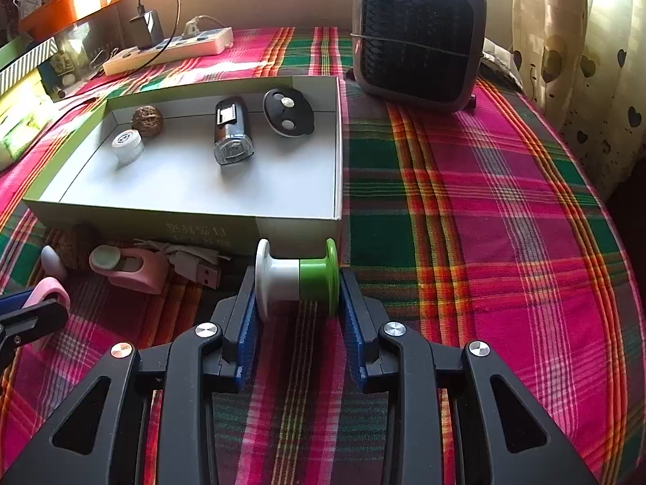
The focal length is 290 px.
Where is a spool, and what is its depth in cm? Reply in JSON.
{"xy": [279, 278], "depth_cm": 10.3}
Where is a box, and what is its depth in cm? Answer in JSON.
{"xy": [284, 194], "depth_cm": 18.0}
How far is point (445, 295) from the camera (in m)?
0.128
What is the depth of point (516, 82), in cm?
28.3
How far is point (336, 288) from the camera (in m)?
0.100
